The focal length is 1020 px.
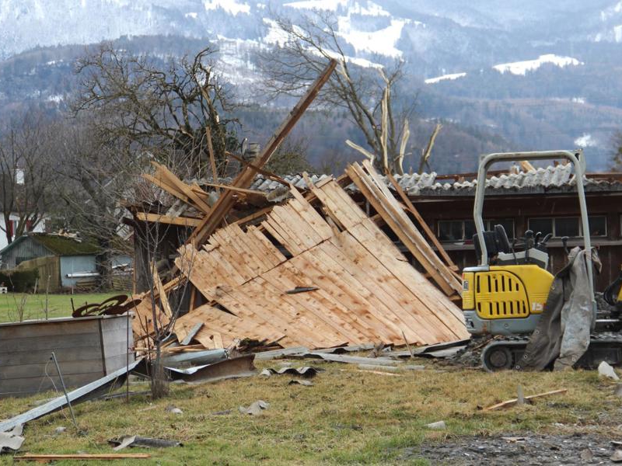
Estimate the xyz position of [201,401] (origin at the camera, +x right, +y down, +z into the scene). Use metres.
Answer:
(-1.24, 1.92, 11.54)

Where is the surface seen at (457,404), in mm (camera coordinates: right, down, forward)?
(1551, 1816, 10815)

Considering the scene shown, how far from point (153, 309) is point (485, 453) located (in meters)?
4.95

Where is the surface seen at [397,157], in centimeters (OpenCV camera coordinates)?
(347, -304, 4084)

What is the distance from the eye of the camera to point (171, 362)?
577 inches

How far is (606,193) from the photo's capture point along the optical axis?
61.8ft

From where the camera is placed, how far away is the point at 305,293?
1847 cm

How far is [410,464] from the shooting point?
312 inches

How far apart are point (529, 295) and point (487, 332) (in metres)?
0.79

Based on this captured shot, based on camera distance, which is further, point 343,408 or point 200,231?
point 200,231

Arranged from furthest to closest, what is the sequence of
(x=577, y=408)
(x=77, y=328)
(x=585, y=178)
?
(x=585, y=178) > (x=77, y=328) > (x=577, y=408)

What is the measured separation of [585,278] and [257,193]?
8565 millimetres

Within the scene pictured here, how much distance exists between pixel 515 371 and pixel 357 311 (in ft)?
15.8

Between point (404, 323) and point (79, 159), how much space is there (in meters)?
36.9

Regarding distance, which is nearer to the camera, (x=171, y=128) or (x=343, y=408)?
(x=343, y=408)

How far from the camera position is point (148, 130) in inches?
1591

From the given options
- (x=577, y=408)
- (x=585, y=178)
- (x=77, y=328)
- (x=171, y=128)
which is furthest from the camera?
(x=171, y=128)

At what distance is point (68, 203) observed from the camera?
6181 cm

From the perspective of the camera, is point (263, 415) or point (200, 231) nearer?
point (263, 415)

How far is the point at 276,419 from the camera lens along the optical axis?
10291mm

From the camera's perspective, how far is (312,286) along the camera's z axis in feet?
61.0

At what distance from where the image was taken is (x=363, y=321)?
1763 cm

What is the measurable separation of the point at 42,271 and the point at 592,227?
42.4 m
